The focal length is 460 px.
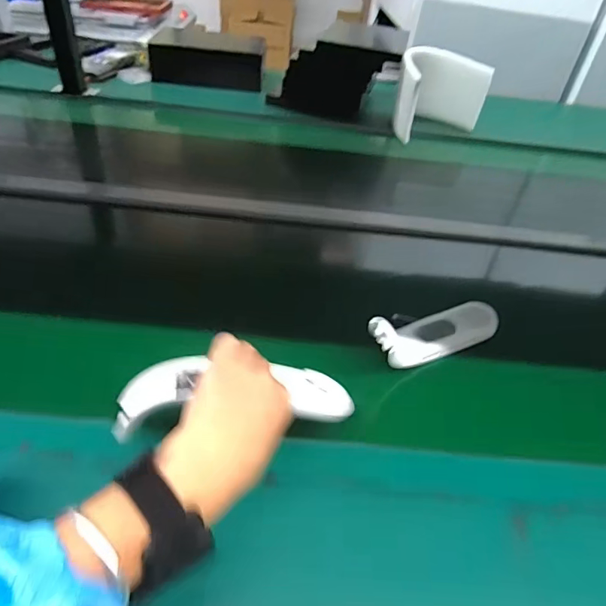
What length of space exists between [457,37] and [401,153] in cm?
66.1

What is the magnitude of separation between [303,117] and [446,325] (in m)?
0.771

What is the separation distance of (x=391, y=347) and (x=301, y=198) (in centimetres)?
85.1

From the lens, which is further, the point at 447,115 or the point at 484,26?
the point at 484,26

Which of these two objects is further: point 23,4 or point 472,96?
point 23,4

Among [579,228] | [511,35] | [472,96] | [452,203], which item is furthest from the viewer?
[579,228]

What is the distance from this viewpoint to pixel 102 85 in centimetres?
107.5

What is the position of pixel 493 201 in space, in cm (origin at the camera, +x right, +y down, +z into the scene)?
(60.2, -32.2, 145.8)

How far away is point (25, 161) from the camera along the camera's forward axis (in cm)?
155.3

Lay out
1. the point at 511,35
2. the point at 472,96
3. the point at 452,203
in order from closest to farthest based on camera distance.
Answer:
the point at 472,96 < the point at 452,203 < the point at 511,35

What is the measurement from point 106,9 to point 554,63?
1.406 metres

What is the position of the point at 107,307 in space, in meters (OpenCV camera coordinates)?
(-0.447, 0.011, 1.053)

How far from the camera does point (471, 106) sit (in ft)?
3.402

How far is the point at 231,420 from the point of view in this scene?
294 mm

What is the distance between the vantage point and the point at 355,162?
1.126m

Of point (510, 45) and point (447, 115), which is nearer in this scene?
point (447, 115)

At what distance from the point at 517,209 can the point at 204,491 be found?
4.997 feet

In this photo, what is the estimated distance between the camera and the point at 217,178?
124.8 centimetres

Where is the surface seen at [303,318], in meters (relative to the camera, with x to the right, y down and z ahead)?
(0.001, 0.041, 1.237)

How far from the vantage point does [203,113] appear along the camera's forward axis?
45.08 inches

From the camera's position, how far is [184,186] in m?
1.252

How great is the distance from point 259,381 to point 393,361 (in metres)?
0.204

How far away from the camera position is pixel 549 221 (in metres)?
1.565
